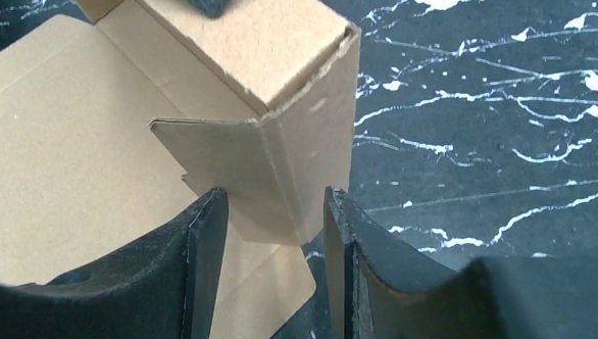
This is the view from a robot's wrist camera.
Distance of the spot at 44,221 relative to the spot at 593,207?
(1) 27.6 centimetres (2) 14.3 centimetres (3) 53.3 centimetres (4) 7.4 centimetres
Answer: 1
Which one is deeper in the image, the spot at 582,164 or the spot at 258,1?
(1) the spot at 582,164 (2) the spot at 258,1
Answer: 1
how far the spot at 516,145 from the spot at 151,243
(1) 61.1 centimetres (2) 34.8 centimetres (3) 19.9 centimetres (4) 11.3 centimetres
Answer: 3
In this picture, how far from the camera is the spot at 593,207?
(1) 21.3 centimetres (2) 54.5 centimetres (3) 34.1 centimetres (4) 87.2 centimetres
Answer: 1
quick check: the spot at 516,145 or the spot at 151,243 closer to cam?
(1) the spot at 516,145 (2) the spot at 151,243
Answer: 2
